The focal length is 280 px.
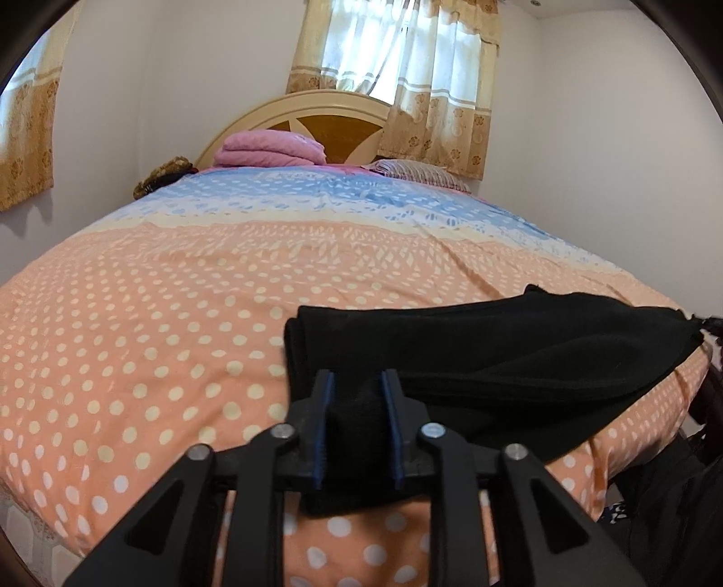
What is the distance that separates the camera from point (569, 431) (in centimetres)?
12.2

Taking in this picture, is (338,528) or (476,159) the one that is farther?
(476,159)

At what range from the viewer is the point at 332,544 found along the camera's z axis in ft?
0.26

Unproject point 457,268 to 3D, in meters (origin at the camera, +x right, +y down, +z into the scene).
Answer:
(0.138, -0.053, 0.346)

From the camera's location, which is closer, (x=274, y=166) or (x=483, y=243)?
(x=483, y=243)

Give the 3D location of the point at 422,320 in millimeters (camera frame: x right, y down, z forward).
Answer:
(44, 8, 173)

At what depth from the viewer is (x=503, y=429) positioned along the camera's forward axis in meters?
0.12

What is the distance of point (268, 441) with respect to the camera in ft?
0.23

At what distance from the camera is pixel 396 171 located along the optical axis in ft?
4.69

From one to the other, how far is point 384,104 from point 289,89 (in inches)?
25.51

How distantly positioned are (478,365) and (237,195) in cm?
60.1

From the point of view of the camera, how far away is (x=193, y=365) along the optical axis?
147 mm

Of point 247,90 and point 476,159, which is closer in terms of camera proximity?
point 247,90

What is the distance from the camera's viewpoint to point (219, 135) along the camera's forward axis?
142.1 cm

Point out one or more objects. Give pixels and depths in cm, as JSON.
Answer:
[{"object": "black pants", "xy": [497, 343], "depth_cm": 17.1}, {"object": "cream headboard", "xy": [335, 113], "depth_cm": 148.0}, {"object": "folded pink blanket", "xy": [273, 146], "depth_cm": 120.8}, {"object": "striped pillow", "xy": [420, 174], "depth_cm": 150.6}]

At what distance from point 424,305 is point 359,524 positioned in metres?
0.19

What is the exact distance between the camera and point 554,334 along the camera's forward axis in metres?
0.18

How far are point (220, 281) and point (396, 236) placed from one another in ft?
0.92
